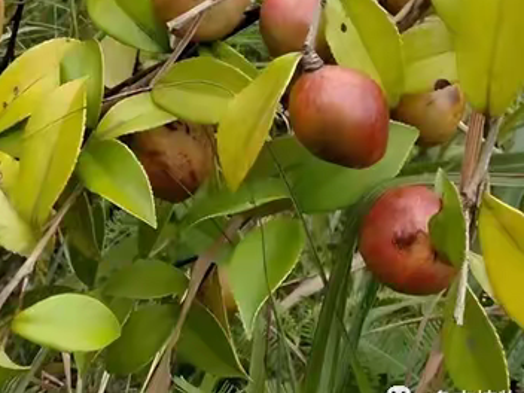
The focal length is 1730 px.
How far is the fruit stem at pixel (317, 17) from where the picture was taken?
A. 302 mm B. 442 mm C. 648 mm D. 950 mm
C. 648 mm

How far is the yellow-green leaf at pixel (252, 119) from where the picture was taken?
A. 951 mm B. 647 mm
B. 647 mm

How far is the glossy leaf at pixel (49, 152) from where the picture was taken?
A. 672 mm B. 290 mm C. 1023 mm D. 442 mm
A. 672 mm

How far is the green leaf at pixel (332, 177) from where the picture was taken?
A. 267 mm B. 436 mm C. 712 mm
C. 712 mm

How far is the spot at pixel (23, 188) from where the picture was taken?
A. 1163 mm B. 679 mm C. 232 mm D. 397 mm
B. 679 mm

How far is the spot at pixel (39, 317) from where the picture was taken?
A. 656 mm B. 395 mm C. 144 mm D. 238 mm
A. 656 mm

